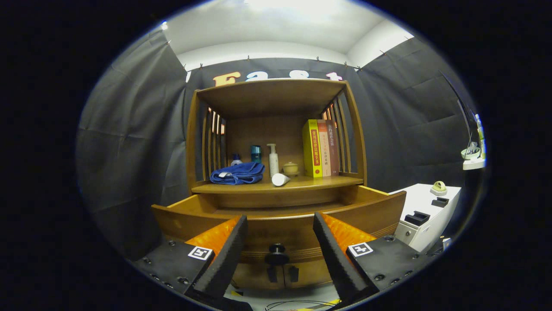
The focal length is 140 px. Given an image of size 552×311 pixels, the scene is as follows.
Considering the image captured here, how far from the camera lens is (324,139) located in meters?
0.603

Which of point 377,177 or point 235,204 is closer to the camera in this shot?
point 235,204

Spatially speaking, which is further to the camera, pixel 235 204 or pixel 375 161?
pixel 375 161

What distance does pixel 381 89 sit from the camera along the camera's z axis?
1.000 metres

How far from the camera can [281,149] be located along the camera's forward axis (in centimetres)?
77.9

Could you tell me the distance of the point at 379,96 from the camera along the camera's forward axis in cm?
101.4

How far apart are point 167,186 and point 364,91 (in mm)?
1894

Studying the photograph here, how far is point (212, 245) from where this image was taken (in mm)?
79

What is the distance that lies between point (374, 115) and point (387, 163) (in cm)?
50.7

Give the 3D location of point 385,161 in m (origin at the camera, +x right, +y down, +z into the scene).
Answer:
(0.922, 0.002, 0.996)

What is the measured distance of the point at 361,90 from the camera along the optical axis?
1.026 m

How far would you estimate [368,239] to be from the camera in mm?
77

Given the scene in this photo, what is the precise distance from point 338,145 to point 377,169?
0.698m

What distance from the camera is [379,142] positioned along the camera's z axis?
3.290 ft

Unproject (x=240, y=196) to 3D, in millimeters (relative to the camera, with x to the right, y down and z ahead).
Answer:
(-166, 166, 551)

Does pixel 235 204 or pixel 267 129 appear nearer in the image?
pixel 235 204

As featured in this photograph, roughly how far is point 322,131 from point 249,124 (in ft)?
1.347
